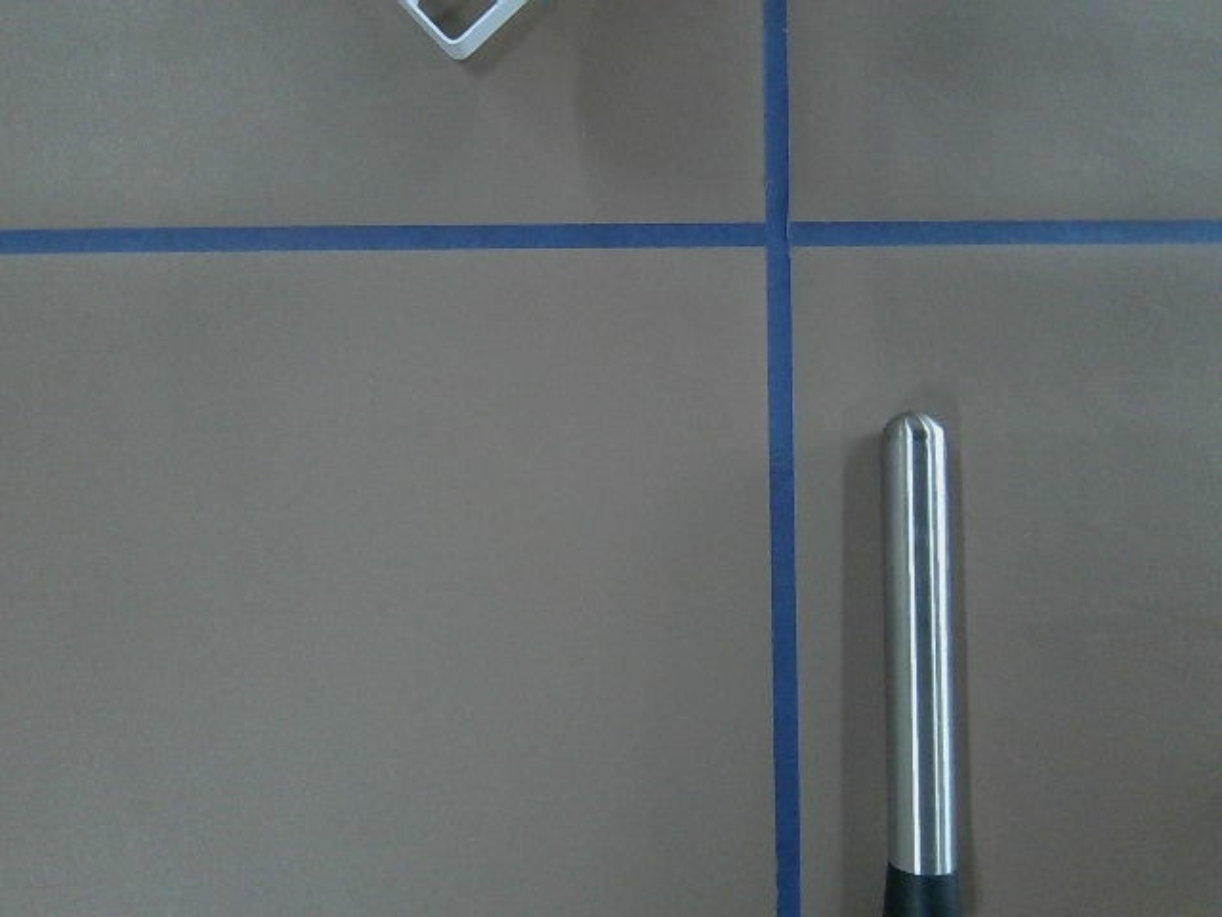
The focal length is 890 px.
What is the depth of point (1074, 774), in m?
0.35
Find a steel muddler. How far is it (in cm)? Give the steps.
Pixel: (921, 669)
Edge pixels: (886, 665), (955, 665)
Span in pixels = 955 − 886 = 69 px
Physical span ≈ 2.6 cm
Depth = focal length × physical span / span in pixels = 890 × 2.6 / 69 = 33.5 cm
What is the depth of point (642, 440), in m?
0.36
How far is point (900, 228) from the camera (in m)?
0.36
